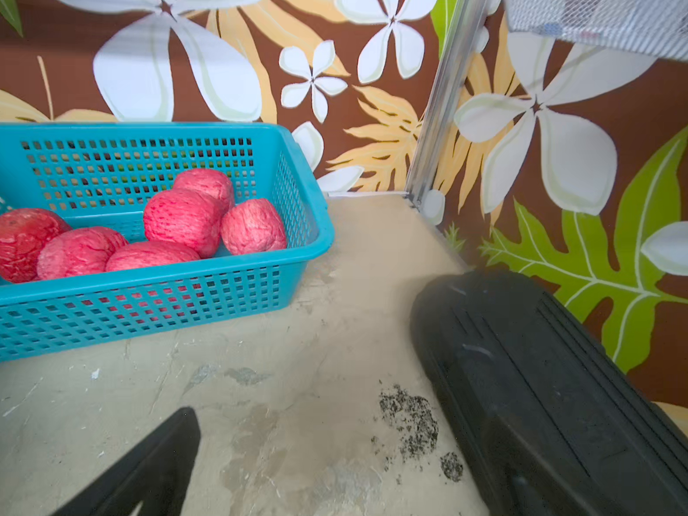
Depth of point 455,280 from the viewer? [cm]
around 29.1cm

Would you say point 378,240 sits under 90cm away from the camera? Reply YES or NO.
YES

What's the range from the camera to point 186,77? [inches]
around 14.3in

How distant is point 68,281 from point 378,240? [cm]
around 33.7cm

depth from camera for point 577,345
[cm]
around 25.5cm

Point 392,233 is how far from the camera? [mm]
around 447mm

